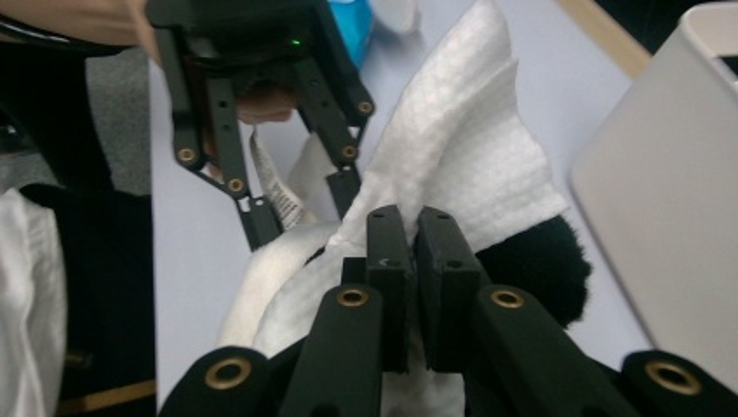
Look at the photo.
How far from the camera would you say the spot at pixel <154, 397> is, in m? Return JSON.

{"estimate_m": 0.314}

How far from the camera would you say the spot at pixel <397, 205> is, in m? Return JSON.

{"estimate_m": 0.116}

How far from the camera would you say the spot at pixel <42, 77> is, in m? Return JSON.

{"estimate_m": 0.379}

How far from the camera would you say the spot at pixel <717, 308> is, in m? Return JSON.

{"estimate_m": 0.214}

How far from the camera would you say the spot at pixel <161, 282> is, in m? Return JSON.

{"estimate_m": 0.264}

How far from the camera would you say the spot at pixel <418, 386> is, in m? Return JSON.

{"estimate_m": 0.085}

